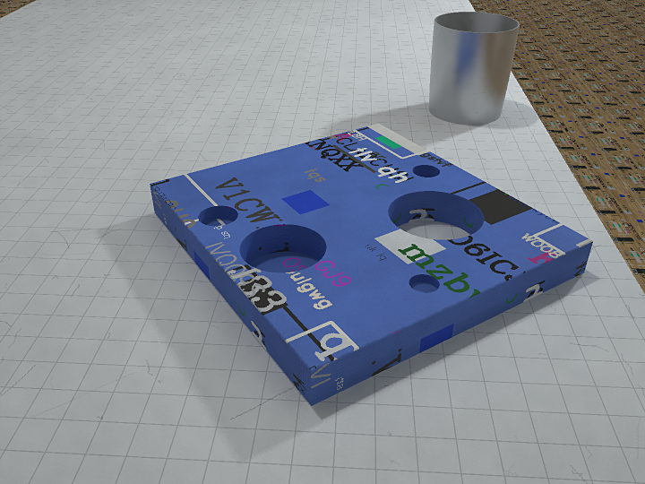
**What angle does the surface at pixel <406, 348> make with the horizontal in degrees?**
90

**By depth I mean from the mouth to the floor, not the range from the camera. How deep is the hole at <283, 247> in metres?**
0.018

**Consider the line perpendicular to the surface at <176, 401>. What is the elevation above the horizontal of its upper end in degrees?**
90

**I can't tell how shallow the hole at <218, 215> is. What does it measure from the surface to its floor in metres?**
0.008

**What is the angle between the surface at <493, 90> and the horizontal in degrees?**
87

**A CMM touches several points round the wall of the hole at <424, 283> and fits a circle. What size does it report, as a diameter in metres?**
0.014

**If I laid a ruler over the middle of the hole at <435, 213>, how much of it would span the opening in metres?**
0.053

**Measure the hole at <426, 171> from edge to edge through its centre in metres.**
0.017

